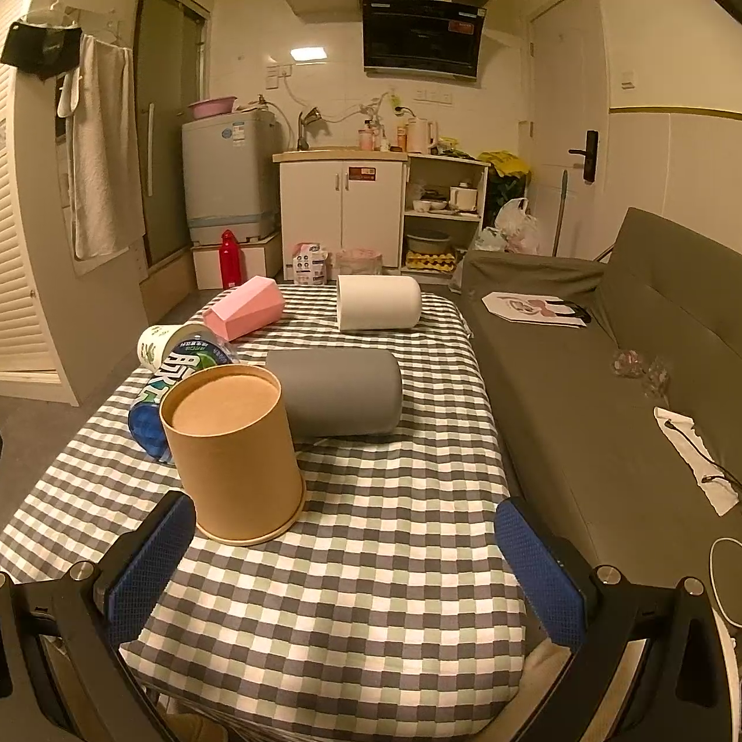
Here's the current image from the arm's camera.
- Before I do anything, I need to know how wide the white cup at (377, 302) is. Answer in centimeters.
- About 6.8 cm
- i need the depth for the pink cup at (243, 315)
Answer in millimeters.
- About 414 mm
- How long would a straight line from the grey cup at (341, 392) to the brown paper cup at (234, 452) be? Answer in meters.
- About 0.102 m
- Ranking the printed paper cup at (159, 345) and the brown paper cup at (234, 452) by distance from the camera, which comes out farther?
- The printed paper cup
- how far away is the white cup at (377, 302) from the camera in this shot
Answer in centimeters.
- About 42.0 cm
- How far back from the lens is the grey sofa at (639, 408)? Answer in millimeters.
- About 635 mm
